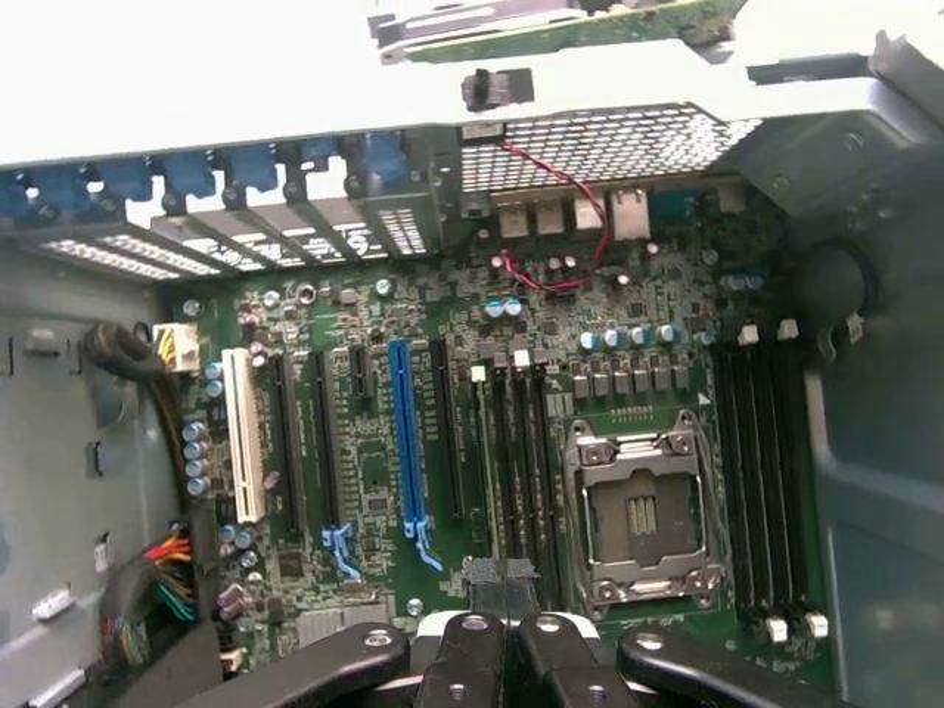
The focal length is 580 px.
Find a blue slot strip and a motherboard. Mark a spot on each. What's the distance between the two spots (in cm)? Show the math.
Blue slot strip: pixel (398, 353), depth: about 29.6 cm
Motherboard: pixel (404, 421), depth: about 29.5 cm
Offset in the image plane: about 3.5 cm
Depth offset = 29.6 - 29.5 = 0.1 cm
Total distance = sqrt(offset in the image plane^2 + depth offset^2) = sqrt(3.5^2 + 0.1^2) = 3.5 cm
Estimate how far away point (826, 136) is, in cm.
20.1
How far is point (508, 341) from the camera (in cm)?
30.4
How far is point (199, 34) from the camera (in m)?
0.313
